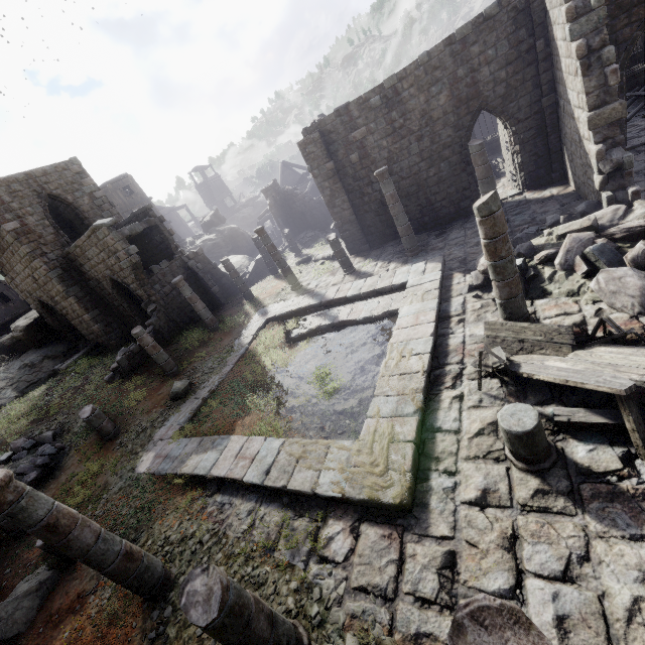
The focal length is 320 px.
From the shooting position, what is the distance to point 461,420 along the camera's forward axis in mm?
6609

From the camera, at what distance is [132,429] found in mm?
12383

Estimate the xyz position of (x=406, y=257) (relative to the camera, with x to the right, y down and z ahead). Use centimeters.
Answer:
(389, -301, 1492)

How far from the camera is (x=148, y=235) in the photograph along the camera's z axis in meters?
19.5

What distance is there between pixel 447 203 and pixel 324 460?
45.5 ft

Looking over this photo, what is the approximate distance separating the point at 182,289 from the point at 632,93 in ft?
81.7

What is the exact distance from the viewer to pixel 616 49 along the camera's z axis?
11.1 m

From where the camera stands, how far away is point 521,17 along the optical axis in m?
11.4

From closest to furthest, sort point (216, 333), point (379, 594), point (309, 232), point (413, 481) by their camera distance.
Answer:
point (379, 594), point (413, 481), point (216, 333), point (309, 232)

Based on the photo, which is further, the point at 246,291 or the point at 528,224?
the point at 246,291

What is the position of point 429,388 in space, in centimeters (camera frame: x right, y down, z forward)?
(256, 158, 770)

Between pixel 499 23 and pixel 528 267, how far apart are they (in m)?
9.68

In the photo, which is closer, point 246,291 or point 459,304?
point 459,304

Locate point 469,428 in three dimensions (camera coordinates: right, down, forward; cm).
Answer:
(290, 210, 638)

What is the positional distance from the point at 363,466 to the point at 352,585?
73.5 inches

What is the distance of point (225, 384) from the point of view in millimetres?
13055

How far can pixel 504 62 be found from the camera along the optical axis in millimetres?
12203

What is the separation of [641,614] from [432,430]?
3547mm

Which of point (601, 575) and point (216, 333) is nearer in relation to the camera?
point (601, 575)

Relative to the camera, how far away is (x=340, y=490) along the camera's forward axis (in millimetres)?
6195

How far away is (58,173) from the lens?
63.2 feet

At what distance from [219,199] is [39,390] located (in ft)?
149

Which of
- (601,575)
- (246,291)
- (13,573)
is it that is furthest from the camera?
(246,291)
